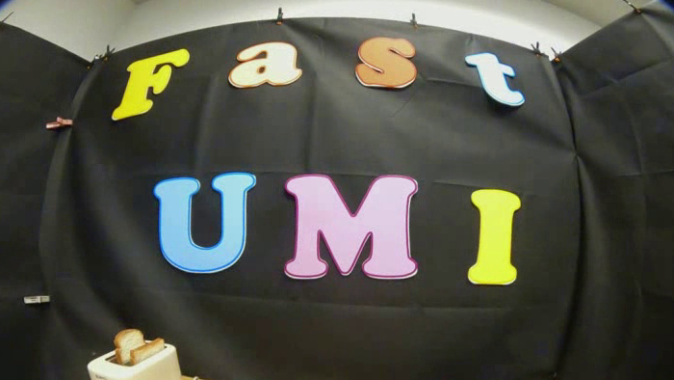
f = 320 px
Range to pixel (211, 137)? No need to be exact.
88 centimetres.
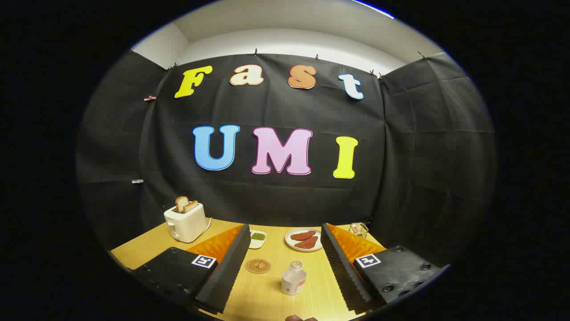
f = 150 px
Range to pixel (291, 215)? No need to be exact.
84 centimetres.
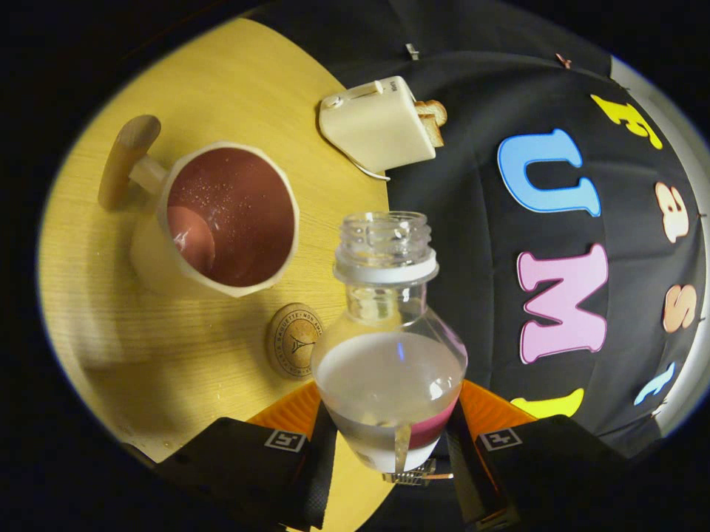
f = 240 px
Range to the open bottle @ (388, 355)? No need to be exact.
8 centimetres.
